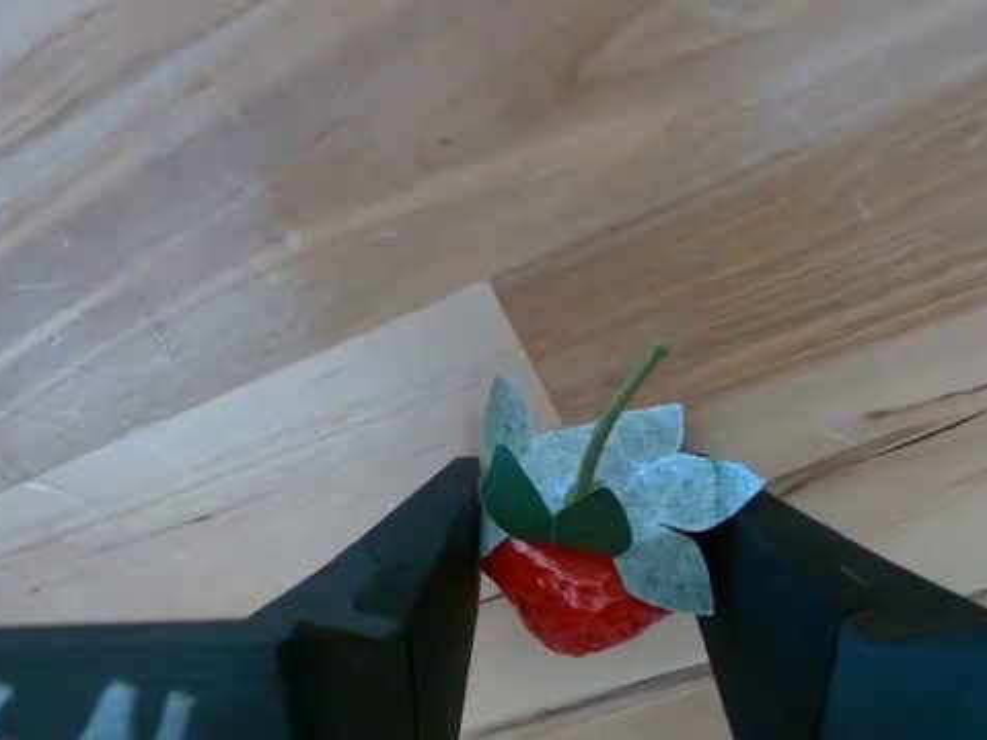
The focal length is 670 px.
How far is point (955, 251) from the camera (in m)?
0.093
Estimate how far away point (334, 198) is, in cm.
9.7
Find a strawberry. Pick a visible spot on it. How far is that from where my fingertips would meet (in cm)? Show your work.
Where the fingertips would meet: pixel (580, 486), depth: about 10.9 cm
Strawberry: pixel (578, 609), depth: about 9.0 cm
Ahead = object depth - fingertip depth = 9.0 - 10.9 = -1.9 cm
Right of the fingertips: about -0.2 cm
Down from the fingertips: about 1.3 cm
Total distance = sqrt(ahead^2 + right^2 + down^2) = sqrt((-1.9)^2 + (-0.2)^2 + 1.3^2) = 2.3 cm
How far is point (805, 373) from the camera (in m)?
0.103
